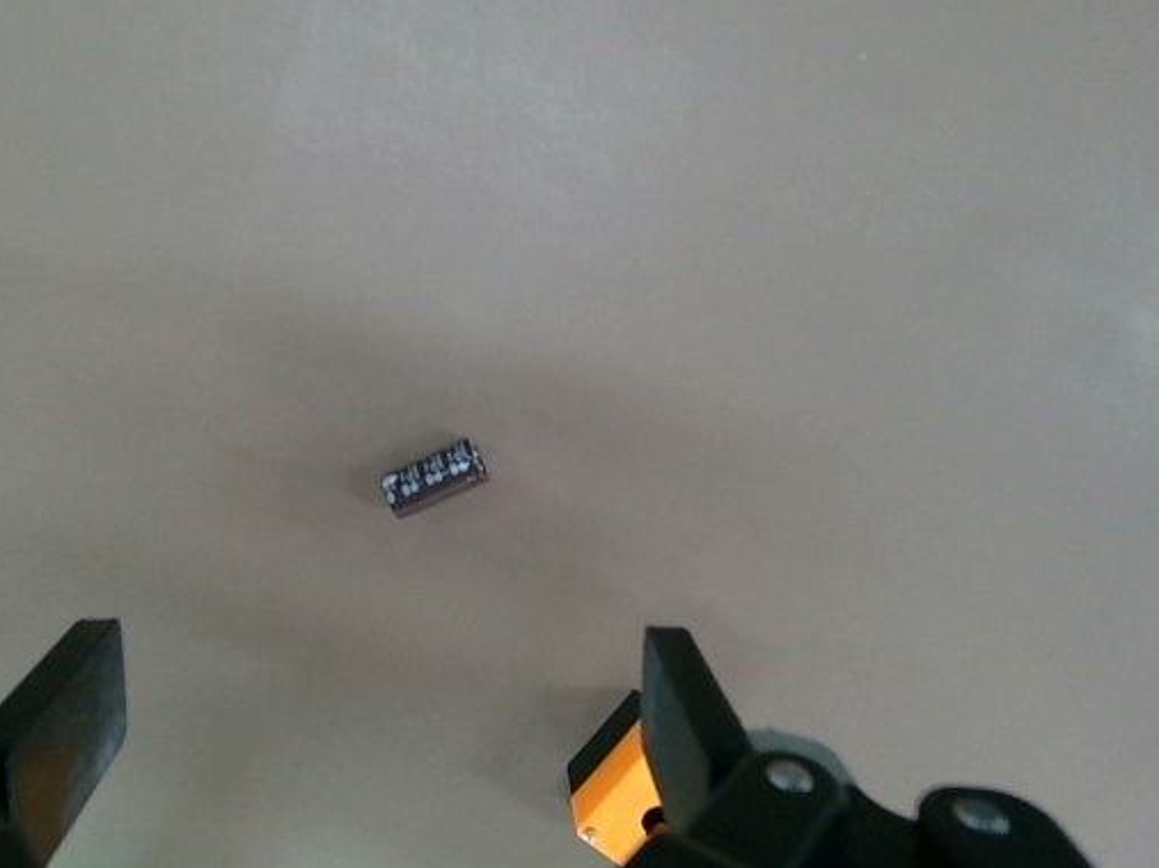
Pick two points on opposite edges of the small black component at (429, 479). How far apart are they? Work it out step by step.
Actual size ≈ 6.6 cm
Edges: (385, 500), (481, 456)
Size in pixels = √((481 - 385)² + (500 - 456)²) = 106 px
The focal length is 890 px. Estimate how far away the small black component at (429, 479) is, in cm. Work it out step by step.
Depth = focal length · actual size / size in pixels = 890 · 6.6 / 106 = 55.4 cm
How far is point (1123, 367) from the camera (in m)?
0.556
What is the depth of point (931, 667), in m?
0.589
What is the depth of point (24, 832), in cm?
11.6
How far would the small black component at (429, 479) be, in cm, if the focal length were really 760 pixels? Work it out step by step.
Depth = focal length · actual size / size in pixels = 760 · 6.6 / 106 = 47.3 cm
